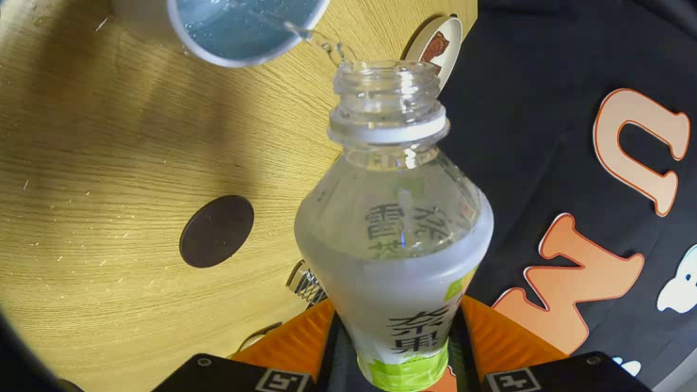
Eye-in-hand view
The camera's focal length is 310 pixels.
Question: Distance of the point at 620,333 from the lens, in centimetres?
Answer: Approx. 44.2 centimetres

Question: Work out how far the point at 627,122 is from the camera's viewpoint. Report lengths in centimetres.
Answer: Approx. 47.0 centimetres

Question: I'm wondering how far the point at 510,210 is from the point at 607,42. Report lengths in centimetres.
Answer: Approx. 59.0 centimetres

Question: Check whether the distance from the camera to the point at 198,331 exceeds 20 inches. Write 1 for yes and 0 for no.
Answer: 0

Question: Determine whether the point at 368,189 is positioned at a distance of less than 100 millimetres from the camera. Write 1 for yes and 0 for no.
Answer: 1

